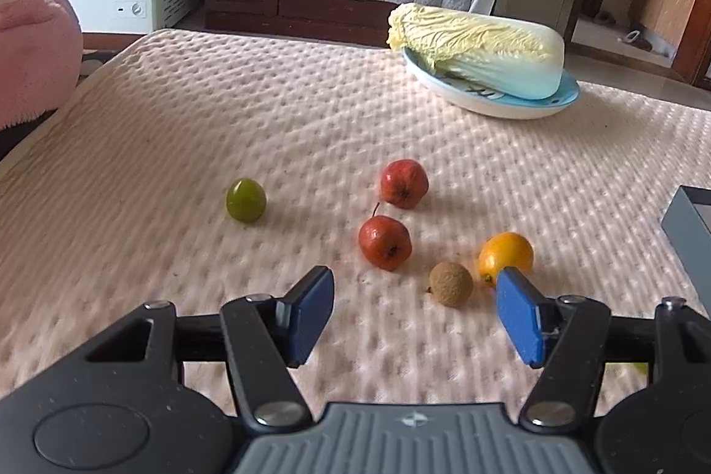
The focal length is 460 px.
<question>From the viewpoint of someone looking back toward the camera, is the small green fruit located at [244, 198] left of the brown round fruit located at [449, 282]?</question>
<answer>no</answer>
<question>Rotate this picture by 180°. Which side is the small green fruit located at [244, 198] on relative to the brown round fruit located at [449, 282], left or right?</question>
<answer>right</answer>
